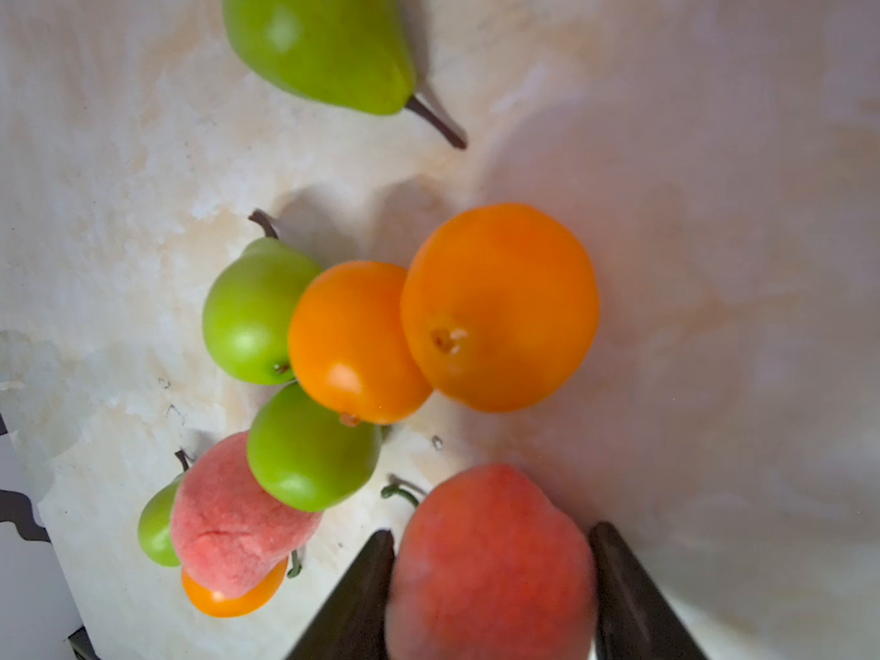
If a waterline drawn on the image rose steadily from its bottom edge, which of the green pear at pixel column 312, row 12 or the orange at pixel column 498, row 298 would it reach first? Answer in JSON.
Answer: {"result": "the orange"}
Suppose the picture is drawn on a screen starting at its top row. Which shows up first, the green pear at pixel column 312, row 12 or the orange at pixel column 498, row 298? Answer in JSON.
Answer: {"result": "the green pear"}
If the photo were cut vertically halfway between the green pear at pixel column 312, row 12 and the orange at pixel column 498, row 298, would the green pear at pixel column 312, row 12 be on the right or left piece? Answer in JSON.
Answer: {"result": "left"}
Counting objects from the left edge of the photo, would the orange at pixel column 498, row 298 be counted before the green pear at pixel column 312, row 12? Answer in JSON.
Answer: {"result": "no"}
